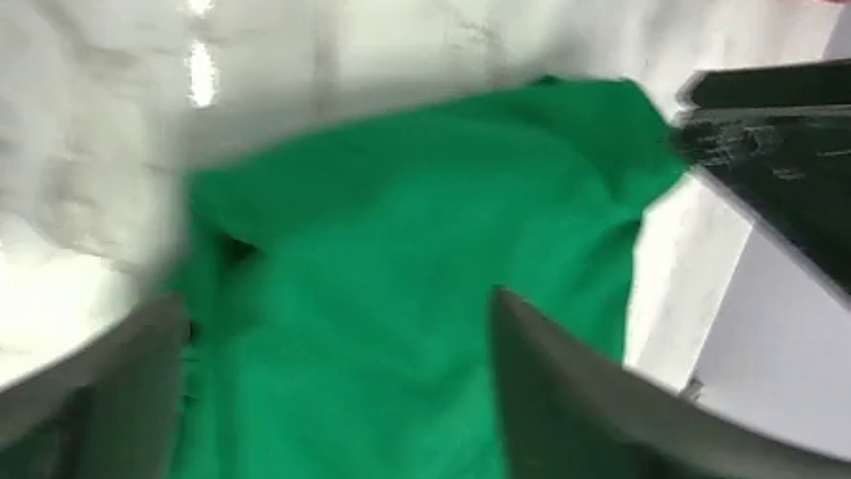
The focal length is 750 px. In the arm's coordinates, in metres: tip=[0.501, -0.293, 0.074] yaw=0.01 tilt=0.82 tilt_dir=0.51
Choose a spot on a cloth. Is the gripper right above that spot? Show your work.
Cloth: at (339, 474)
Going straight down, the gripper lands at: (213, 224)
Error right in the picture ≈ 0.034 m
Error up in the picture ≈ -0.108 m
Picture right, in the arm's axes = (cos(yaw), sin(yaw)) = (cos(0.01), sin(0.01)) = (1.000, 0.010)
Picture up, in the arm's axes = (-sin(yaw), cos(yaw)) = (-0.010, 1.000)
Move = error right * picture right + error up * picture up = 0.034 * (1.000, 0.010) + (-0.108) * (-0.010, 1.000) = (0.035, -0.108) m
Target = tip + move = (0.501, -0.293) + (0.035, -0.108) = (0.536, -0.401) m
Distance to move = sqrt(0.035^2 + (-0.108)^2) = 0.114 m
Lined up (within 0.02 m)? 0.114 >= 0.02, so no
